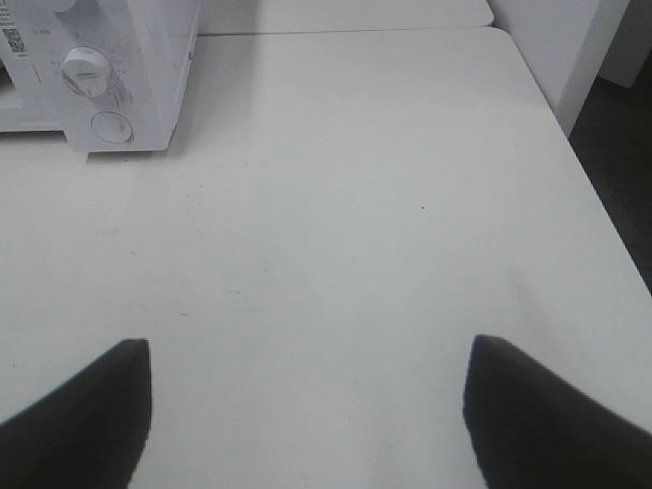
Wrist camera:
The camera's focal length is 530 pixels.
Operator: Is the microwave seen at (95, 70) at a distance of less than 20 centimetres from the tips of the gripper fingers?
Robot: No
